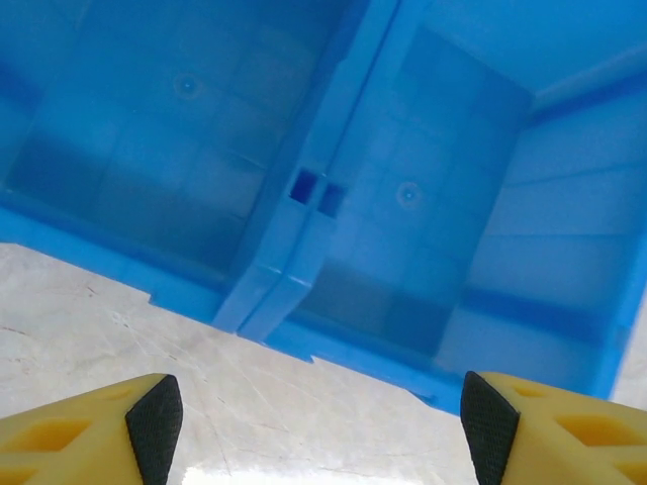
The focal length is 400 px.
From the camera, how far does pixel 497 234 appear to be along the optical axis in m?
0.261

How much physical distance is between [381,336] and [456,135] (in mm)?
145

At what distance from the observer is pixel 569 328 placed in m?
0.187

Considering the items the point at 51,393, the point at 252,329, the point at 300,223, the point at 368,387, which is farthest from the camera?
the point at 368,387

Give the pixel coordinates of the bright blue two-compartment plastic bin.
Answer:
(304,254)

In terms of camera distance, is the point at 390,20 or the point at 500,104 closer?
the point at 390,20

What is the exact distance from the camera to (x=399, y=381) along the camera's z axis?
8.20 inches

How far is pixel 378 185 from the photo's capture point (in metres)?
0.257

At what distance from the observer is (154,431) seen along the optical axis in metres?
0.079

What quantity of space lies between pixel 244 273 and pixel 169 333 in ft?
0.384

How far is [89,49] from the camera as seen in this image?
0.217m

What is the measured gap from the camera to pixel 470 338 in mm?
245

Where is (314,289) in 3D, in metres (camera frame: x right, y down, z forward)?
(-0.002, 0.029, 0.248)

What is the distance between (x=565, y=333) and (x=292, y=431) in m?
0.166

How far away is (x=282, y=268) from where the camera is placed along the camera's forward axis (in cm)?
13.6

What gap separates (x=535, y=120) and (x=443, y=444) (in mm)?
235

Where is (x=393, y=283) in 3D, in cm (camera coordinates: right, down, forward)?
(5.0, 2.6, 26.1)
